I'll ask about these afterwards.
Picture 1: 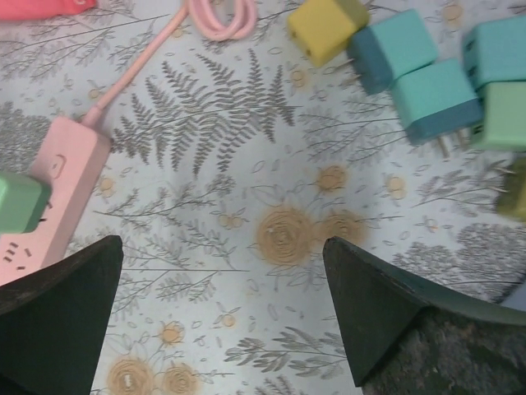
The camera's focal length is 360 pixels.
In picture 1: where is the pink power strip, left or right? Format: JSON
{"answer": "left"}
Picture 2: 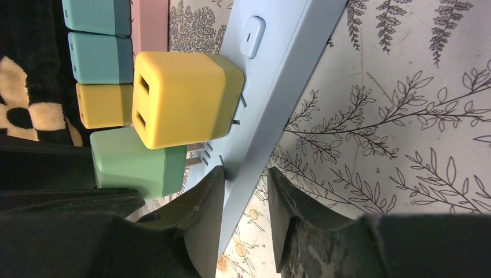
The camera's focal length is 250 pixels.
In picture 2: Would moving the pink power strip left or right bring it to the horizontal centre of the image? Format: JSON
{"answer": "right"}
